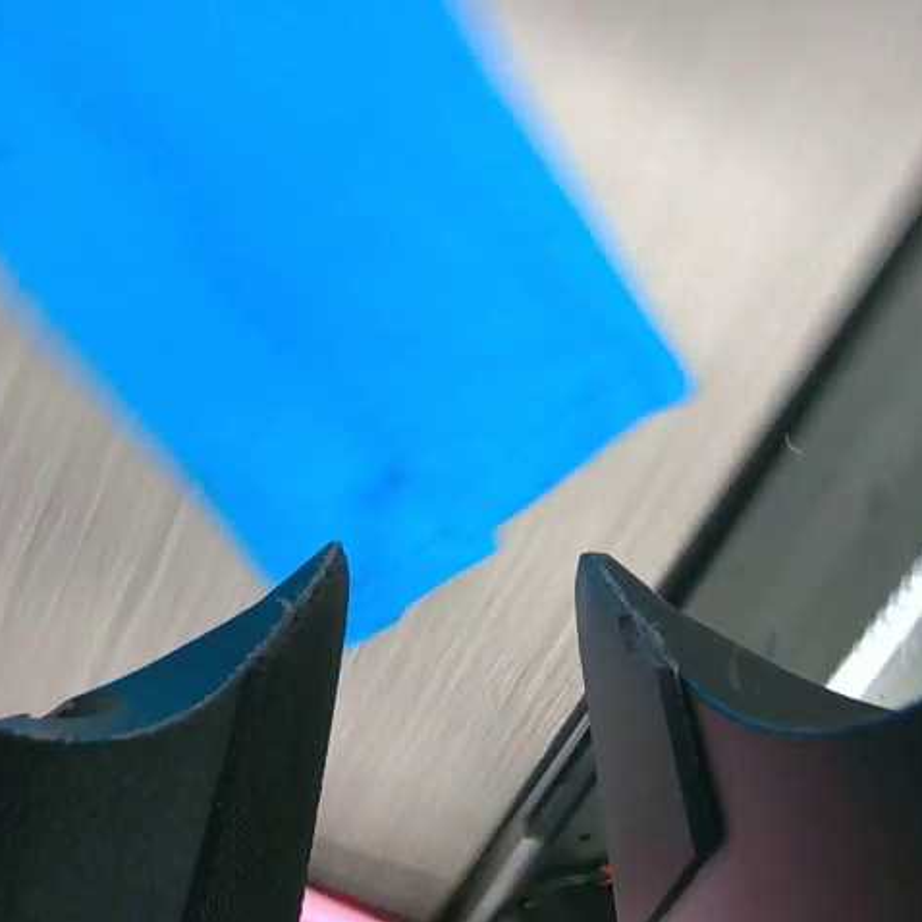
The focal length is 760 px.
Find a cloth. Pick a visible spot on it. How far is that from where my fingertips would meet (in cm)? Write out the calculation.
Where the fingertips would meet: at (466, 560), depth ~ 14.9 cm
Cloth: at (286, 220), depth ~ 30.2 cm
Forward = object depth - fingertip depth = 30.2 - 14.9 = 15.3 cm
Right of the fingertips ~ -7.6 cm
Down from the fingertips ~ -11.7 cm
Distance = sqrt(forward**2 + right**2 + down**2) = sqrt(15.3**2 + (-7.6)**2 + (-11.7)**2) = 20.7 cm
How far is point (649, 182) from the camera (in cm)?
31.9
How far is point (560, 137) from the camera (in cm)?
30.8
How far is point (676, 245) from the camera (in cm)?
32.9
